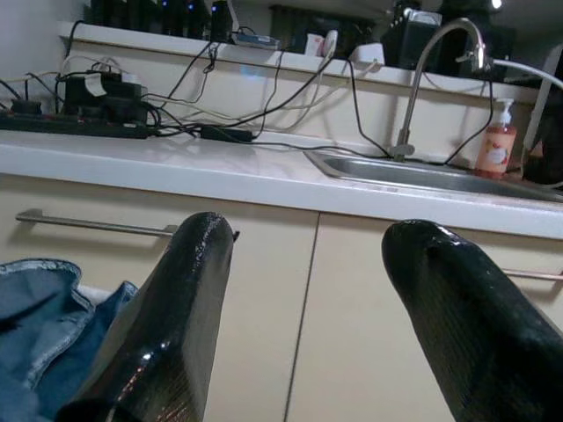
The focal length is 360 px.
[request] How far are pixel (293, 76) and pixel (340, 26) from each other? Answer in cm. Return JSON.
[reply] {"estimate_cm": 17.2}
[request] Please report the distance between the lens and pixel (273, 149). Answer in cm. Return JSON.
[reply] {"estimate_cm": 77.9}
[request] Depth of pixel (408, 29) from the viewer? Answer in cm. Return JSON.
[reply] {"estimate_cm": 81.4}
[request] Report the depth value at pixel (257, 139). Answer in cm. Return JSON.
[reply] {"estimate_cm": 88.1}
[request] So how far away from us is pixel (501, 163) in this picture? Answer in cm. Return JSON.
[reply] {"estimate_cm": 81.7}
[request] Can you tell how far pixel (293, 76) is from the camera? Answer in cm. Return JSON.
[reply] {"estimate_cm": 86.5}
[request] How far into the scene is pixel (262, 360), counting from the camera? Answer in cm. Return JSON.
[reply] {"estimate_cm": 50.2}
